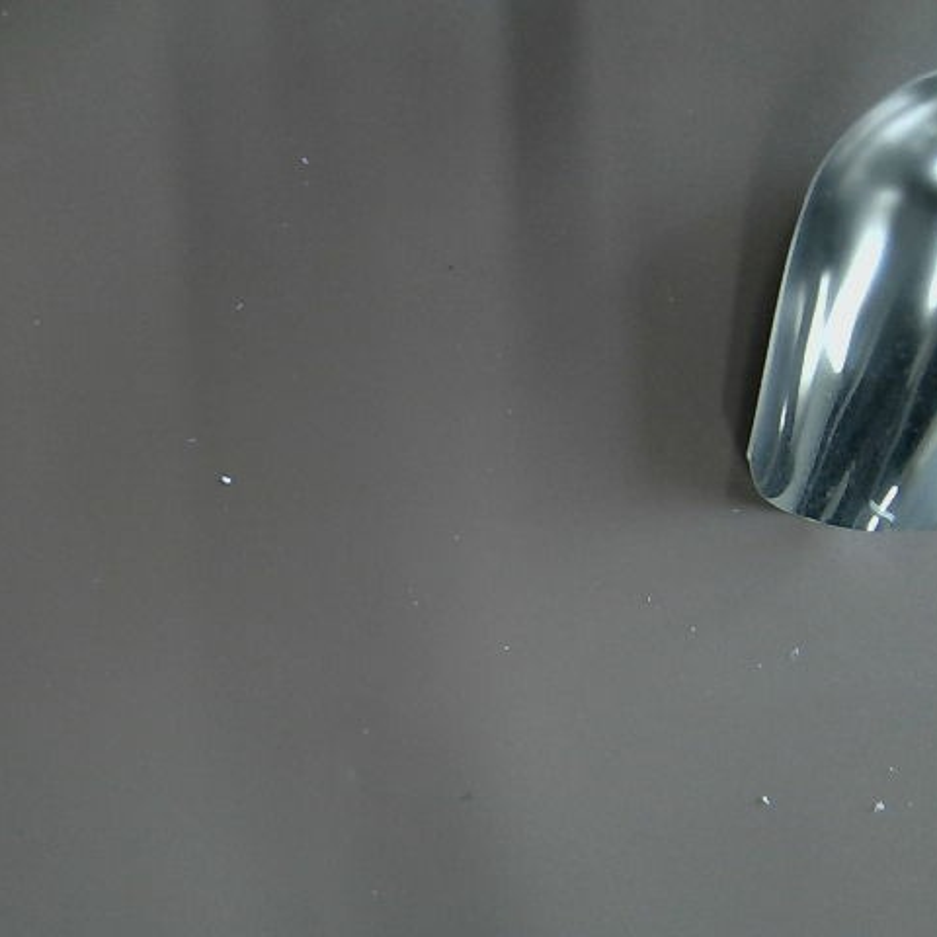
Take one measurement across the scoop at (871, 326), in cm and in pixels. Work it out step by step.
Actual size ≈ 13.4 cm
Endpoints: (871, 110), (871, 529)
Size in pixels = 529 - 110 = 419 px
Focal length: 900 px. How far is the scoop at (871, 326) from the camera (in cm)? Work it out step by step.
Depth = focal length × actual size / size in pixels = 900 × 13.4 / 419 = 28.8 cm
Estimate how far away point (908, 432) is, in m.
0.29
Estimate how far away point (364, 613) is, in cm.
33.3
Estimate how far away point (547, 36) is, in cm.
31.3
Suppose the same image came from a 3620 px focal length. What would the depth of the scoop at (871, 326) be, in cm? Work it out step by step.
Depth = focal length × actual size / size in pixels = 3620 × 13.4 / 419 = 115.8 cm
